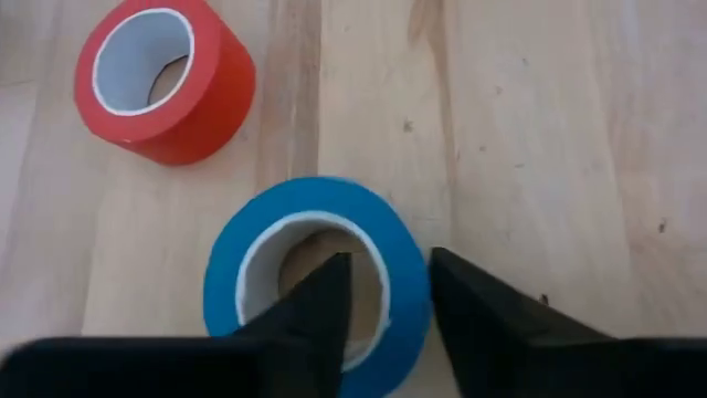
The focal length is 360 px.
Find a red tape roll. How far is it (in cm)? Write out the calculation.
Location: (150, 32)
Edge pixels: (75, 82), (254, 82)
Apparent span = 254 − 75 = 179 px
Actual span ≈ 5.4 cm
Depth = focal length × actual span ÷ apparent span = 360 × 5.4 ÷ 179 = 10.9 cm
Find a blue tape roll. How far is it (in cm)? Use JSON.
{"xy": [305, 205], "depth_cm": 8.9}
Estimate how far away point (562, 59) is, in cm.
10.2
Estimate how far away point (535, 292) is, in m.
0.095
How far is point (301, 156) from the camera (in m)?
0.110
